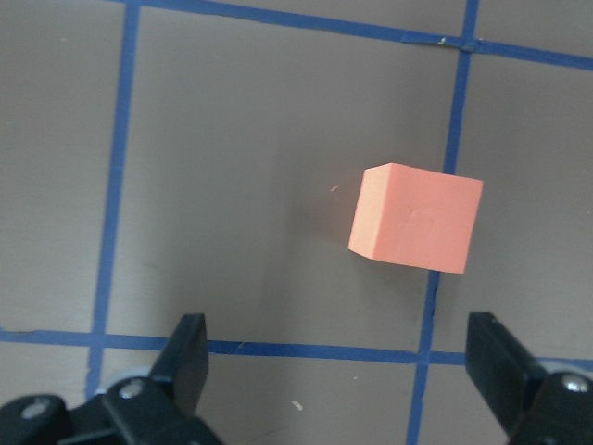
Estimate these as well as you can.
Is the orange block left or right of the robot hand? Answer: right
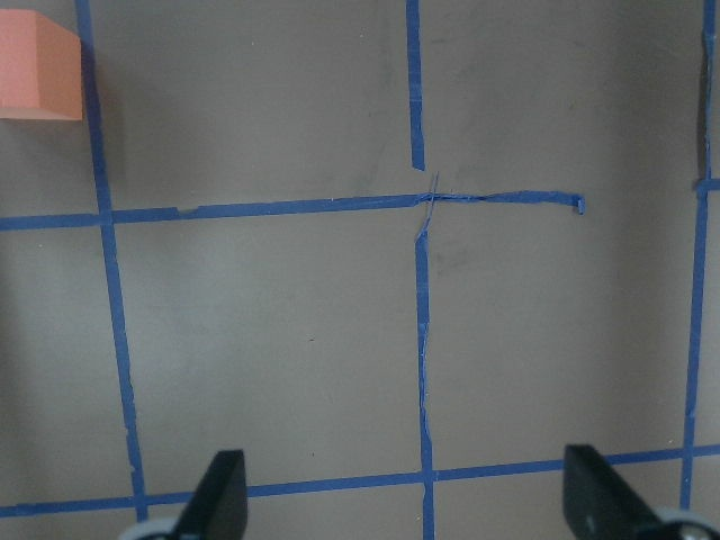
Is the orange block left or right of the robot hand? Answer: left
